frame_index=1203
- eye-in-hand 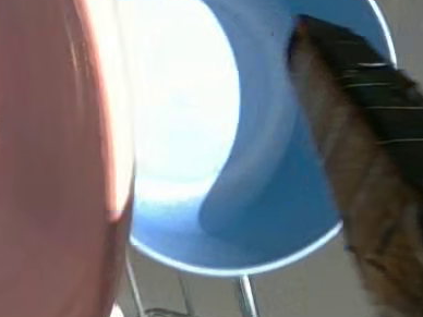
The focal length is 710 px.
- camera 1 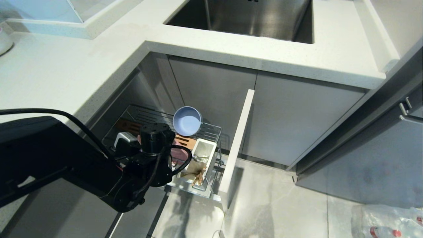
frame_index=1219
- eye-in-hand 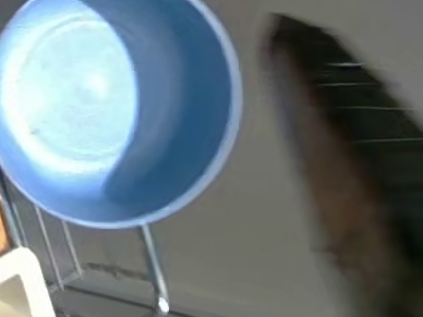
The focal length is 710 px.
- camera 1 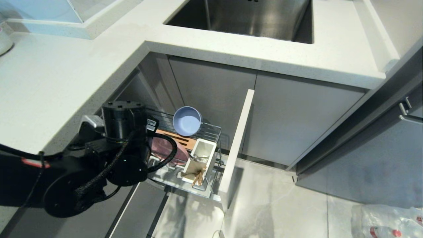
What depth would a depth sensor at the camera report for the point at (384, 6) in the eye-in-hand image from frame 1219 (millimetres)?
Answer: 383 millimeters
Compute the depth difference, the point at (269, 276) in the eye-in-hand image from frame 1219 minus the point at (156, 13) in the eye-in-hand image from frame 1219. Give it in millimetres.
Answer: 170 millimeters
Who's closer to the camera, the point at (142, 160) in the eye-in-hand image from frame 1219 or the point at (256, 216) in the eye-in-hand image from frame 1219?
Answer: the point at (142, 160) in the eye-in-hand image from frame 1219
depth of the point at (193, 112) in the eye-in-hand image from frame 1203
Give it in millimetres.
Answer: 287 millimeters
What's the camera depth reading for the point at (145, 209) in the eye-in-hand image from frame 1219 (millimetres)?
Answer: 333 millimeters
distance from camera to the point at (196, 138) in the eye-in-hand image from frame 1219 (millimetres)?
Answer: 342 millimeters
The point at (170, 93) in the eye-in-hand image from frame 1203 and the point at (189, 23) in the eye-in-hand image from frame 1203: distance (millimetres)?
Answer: 28 millimeters
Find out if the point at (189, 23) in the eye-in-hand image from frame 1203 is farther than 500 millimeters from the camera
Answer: no
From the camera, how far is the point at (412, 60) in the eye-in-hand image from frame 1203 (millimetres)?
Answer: 359 millimeters
